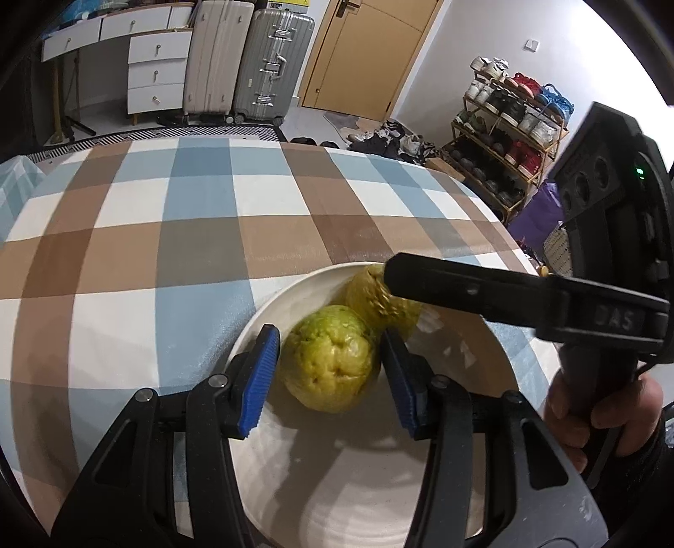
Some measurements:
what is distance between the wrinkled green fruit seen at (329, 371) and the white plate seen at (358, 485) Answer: 0.098m.
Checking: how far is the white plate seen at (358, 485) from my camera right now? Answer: 0.125m.
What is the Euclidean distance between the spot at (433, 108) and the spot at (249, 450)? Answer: 3.293m.
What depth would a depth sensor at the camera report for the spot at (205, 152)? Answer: 0.320m.
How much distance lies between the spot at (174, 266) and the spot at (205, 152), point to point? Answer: 0.210m.
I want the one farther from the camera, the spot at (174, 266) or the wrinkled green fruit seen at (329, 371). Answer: The spot at (174, 266).
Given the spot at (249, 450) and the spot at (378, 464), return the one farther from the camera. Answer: The spot at (378, 464).
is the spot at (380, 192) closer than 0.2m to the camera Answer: No.
